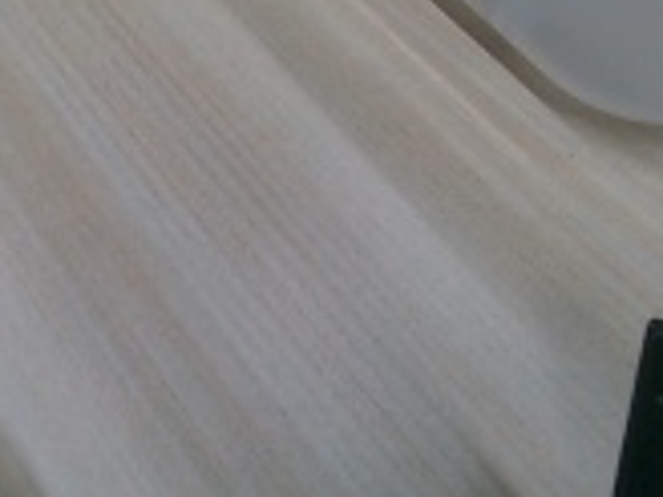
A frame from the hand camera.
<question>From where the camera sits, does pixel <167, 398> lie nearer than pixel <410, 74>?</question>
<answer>yes</answer>
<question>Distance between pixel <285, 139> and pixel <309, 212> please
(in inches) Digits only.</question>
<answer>0.5</answer>
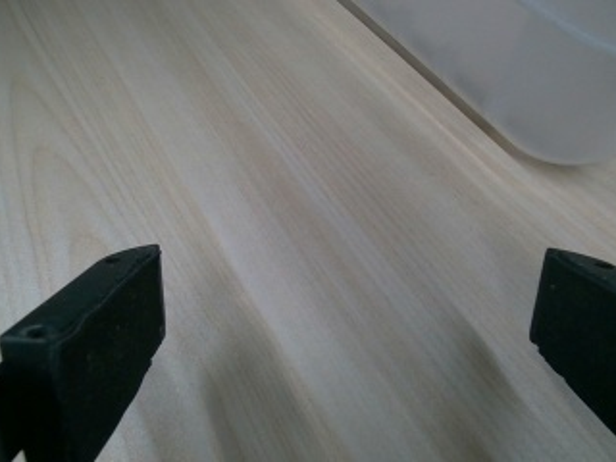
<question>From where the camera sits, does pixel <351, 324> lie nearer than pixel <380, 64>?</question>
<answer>yes</answer>
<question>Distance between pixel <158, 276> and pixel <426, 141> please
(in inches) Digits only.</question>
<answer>4.1</answer>
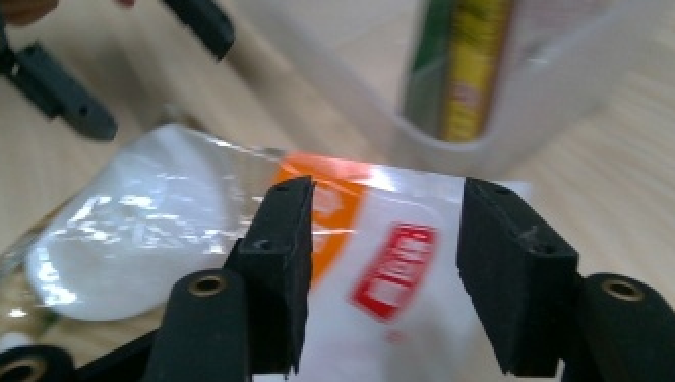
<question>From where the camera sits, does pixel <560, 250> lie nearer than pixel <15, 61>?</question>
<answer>yes</answer>
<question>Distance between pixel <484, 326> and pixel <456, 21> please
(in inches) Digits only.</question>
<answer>4.3</answer>
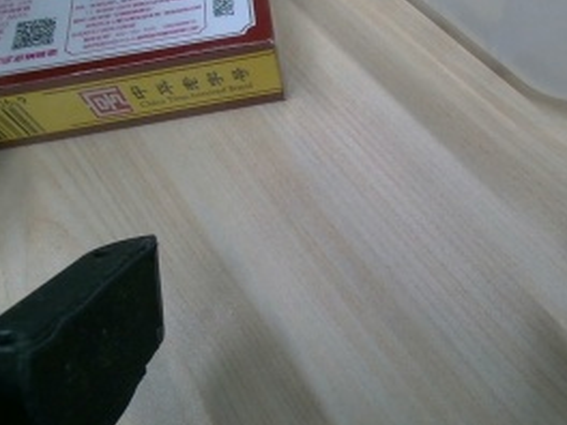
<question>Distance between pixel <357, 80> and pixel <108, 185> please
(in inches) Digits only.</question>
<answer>3.1</answer>
